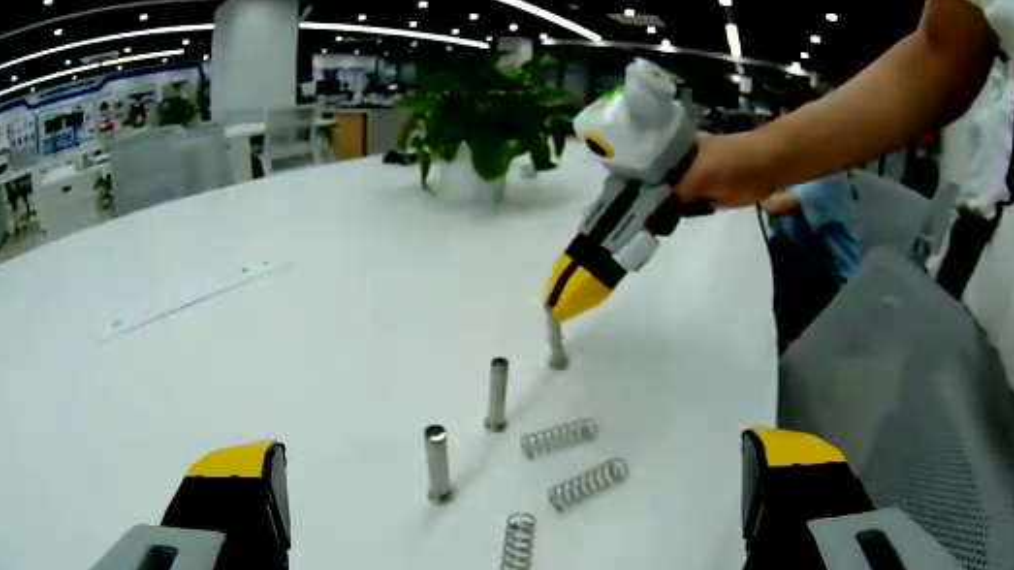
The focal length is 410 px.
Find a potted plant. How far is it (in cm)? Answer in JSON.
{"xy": [483, 115], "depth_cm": 67.9}
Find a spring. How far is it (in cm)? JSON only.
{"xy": [609, 474], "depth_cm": 23.7}
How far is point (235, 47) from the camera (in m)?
4.030
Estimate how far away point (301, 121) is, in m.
2.767
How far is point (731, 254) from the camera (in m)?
0.636
